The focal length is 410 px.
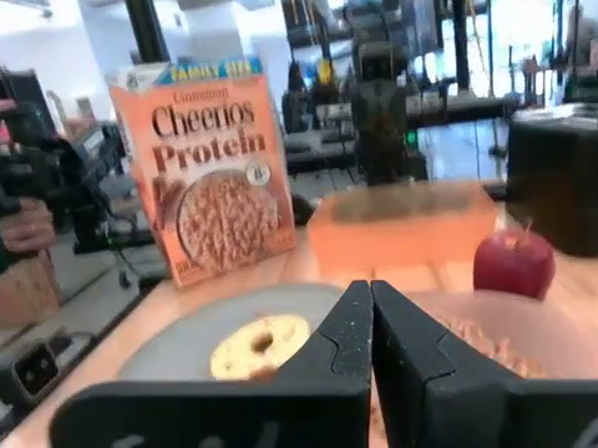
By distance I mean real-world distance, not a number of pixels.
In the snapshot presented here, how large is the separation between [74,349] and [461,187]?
0.589 metres

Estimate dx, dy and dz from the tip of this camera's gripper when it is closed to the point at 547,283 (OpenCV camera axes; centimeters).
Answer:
(20.1, 3.3, 23.2)

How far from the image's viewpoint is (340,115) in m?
0.560

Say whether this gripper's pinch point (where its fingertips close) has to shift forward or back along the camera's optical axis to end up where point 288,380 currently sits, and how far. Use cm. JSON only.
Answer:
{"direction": "back", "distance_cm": 4.9}

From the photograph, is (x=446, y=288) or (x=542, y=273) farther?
(x=446, y=288)

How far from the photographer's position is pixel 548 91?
4317 millimetres

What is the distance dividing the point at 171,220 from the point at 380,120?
0.319 metres

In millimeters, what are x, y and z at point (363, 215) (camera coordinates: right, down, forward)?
(116, -14, 717)

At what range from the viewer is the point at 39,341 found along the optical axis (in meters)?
0.425

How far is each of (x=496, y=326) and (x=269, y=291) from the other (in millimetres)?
289

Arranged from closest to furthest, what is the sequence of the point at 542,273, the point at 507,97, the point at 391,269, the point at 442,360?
the point at 442,360 < the point at 542,273 < the point at 391,269 < the point at 507,97

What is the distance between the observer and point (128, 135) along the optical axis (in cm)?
54.0

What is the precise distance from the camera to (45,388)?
16.21 inches

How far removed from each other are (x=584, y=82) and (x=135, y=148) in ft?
17.047

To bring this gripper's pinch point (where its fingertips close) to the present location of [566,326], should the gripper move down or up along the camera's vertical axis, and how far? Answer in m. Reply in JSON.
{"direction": "down", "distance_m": 0.053}

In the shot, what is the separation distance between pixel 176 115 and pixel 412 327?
546 millimetres

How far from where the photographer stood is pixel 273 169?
0.640m

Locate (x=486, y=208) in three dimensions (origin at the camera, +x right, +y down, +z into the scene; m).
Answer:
(0.258, -0.021, 0.535)

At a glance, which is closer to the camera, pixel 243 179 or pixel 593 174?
pixel 593 174

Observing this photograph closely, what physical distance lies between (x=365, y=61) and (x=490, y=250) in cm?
32.7

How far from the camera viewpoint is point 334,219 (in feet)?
2.256

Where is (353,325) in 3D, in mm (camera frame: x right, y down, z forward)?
(10, 19, 76)

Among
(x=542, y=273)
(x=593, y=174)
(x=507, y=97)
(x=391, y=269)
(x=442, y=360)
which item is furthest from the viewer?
(x=507, y=97)

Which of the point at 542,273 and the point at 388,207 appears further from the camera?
the point at 388,207

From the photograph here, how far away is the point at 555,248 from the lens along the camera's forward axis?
50.0 cm

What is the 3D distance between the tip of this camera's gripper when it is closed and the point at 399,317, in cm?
2.8

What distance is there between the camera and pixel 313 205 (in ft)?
2.606
